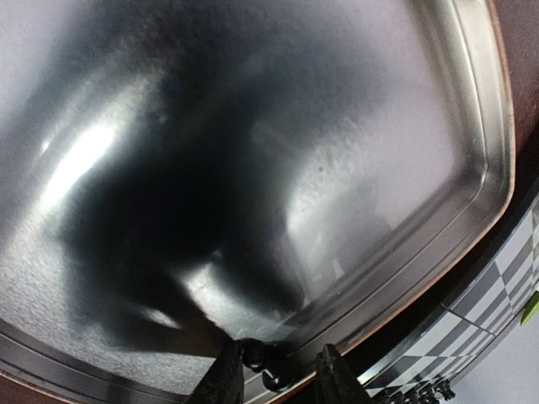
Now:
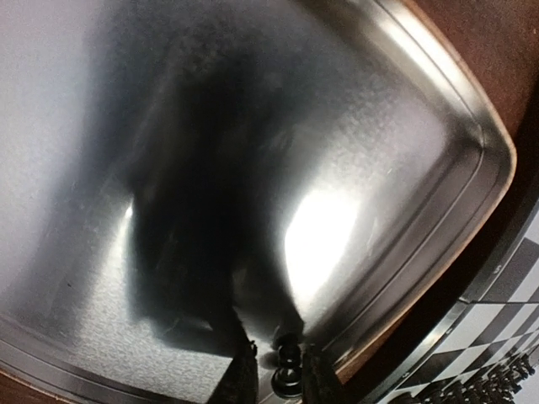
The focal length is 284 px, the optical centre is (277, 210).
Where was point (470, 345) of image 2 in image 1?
[426, 354]
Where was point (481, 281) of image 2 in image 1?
[459, 291]
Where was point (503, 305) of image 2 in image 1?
[460, 320]
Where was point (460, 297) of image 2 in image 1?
[441, 302]
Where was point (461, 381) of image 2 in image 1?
[403, 392]
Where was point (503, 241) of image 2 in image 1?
[482, 259]
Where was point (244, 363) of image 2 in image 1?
on the gripper
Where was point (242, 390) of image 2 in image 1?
on the gripper
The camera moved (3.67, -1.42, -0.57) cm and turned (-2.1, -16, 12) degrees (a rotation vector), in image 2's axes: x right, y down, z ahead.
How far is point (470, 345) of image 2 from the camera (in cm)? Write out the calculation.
Same point in image 1: (426, 354)
Lens distortion: too large to triangulate
Depth ≈ 11.3 cm
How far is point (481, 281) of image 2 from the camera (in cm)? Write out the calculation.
Same point in image 1: (459, 291)
Lens distortion: too large to triangulate
Depth ≈ 8.5 cm
